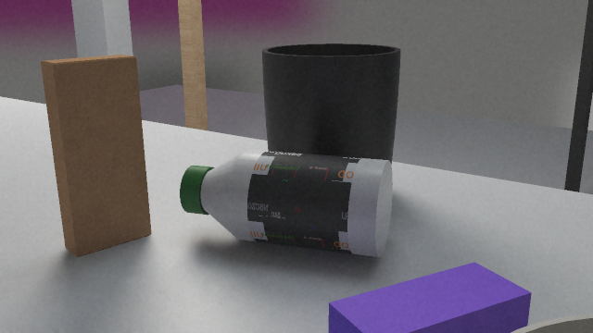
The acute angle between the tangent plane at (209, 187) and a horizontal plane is 66°.
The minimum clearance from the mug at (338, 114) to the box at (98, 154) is 9 cm.
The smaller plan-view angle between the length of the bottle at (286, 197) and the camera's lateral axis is 18°.
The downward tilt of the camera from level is 17°.
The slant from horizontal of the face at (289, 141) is 87°.
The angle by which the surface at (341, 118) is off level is 88°.
